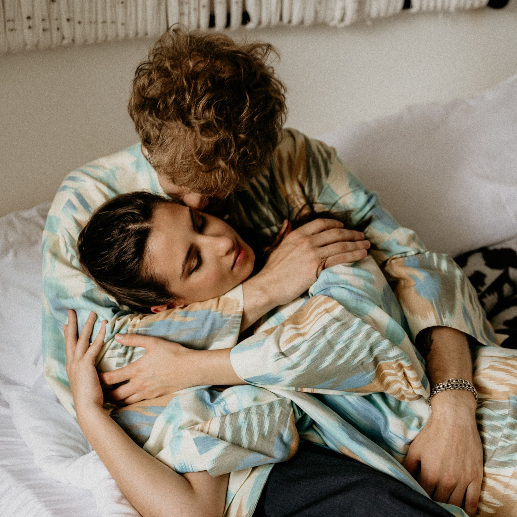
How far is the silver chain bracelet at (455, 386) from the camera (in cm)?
138.5
